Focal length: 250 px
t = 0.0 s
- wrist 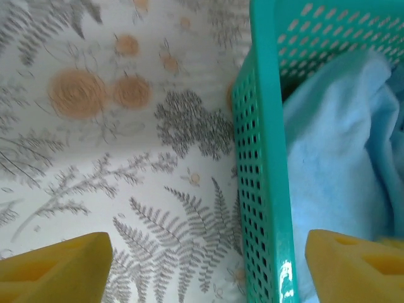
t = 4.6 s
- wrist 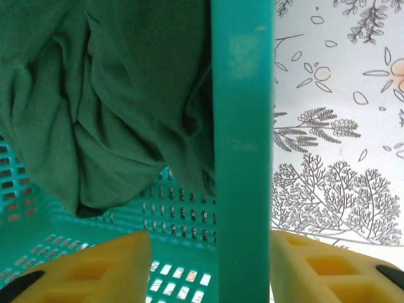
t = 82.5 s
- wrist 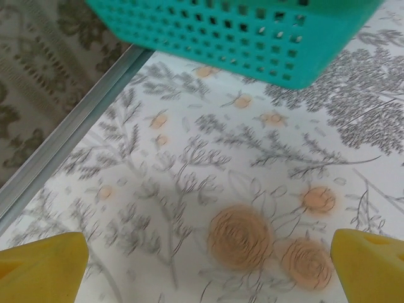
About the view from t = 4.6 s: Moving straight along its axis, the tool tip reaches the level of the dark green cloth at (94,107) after 8.1 cm.
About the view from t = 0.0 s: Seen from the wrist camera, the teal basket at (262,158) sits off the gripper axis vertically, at 1.4 cm up.
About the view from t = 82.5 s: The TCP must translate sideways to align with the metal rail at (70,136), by 11.6 cm to the left.
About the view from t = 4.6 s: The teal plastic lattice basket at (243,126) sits 5.2 cm from the camera.
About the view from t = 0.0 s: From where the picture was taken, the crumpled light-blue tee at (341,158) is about 16.4 cm away.
